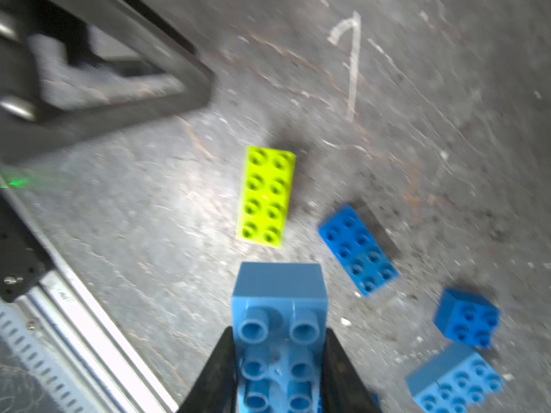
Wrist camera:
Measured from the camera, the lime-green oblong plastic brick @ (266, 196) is 165 mm away.
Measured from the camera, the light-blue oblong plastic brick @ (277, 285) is 84 mm away.
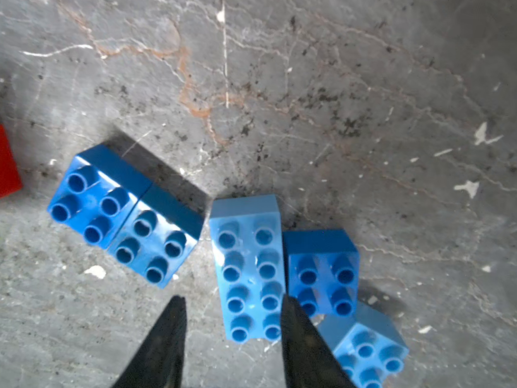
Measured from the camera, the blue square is 117 mm away.
